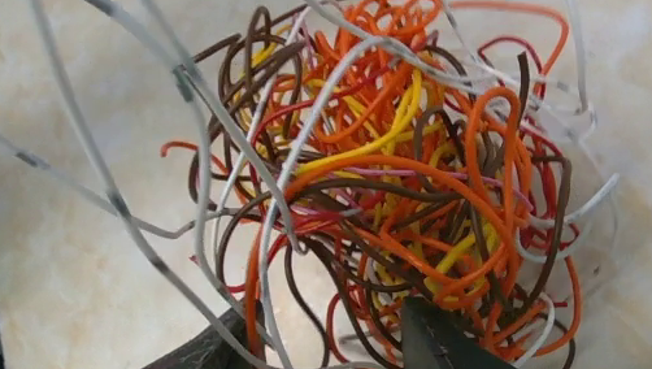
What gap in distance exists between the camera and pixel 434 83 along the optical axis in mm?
140

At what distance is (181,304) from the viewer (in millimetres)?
242

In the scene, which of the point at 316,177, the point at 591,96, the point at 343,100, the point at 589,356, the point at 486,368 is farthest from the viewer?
the point at 591,96

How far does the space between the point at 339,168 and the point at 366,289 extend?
40mm

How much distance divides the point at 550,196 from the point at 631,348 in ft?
0.174

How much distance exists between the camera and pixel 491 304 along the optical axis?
138 millimetres

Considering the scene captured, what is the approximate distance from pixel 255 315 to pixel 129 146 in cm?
19.2

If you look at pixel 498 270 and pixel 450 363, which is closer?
pixel 450 363

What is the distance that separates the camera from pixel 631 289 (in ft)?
0.561

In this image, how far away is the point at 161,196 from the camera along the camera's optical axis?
27.1cm

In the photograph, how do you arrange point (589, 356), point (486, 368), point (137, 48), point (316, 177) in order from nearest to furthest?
point (486, 368), point (316, 177), point (589, 356), point (137, 48)

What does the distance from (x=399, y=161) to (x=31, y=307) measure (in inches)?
9.30

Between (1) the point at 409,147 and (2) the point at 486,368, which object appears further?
(1) the point at 409,147

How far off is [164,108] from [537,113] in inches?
7.20

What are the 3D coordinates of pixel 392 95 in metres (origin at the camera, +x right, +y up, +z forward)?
(0.016, 0.021, 0.137)

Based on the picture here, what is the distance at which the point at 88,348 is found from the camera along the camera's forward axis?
25.5 centimetres

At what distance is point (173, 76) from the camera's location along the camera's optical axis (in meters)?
0.284

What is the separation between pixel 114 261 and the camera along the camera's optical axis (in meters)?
0.268

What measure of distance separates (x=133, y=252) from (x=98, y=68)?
12.3 centimetres

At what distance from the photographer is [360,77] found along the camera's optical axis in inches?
5.71

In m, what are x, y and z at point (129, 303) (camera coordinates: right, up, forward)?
(-0.089, -0.054, 0.255)

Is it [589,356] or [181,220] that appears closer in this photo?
[589,356]

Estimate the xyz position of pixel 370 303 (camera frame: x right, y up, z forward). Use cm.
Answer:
(1.2, -3.3, 15.2)
